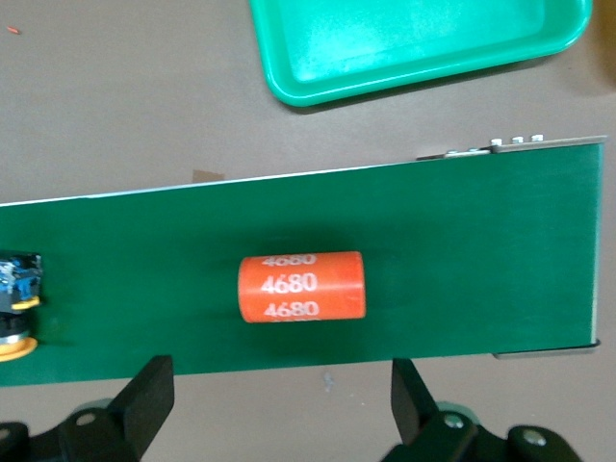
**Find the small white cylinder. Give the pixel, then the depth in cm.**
I can't find the small white cylinder in this picture.

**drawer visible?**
no

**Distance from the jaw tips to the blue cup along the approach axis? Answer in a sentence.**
I can't spot any blue cup.

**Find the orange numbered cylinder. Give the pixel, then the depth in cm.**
(301, 286), 18.7 centimetres

